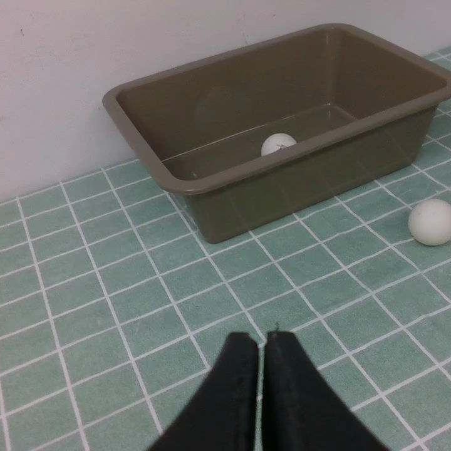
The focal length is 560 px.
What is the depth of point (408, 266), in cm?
48.3
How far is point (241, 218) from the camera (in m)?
0.517
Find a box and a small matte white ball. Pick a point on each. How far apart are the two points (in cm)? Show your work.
Box: at (324, 85), depth: about 70.0 cm
Small matte white ball: at (433, 215), depth: about 47.8 cm
Difference across the image: about 17.8 cm
Depth difference = 70.0 - 47.8 = 22.2 cm
Straight-line distance = sqrt(difference across the image^2 + depth difference^2) = sqrt(17.8^2 + 22.2^2) = 28.5 cm
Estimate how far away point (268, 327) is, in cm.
44.8
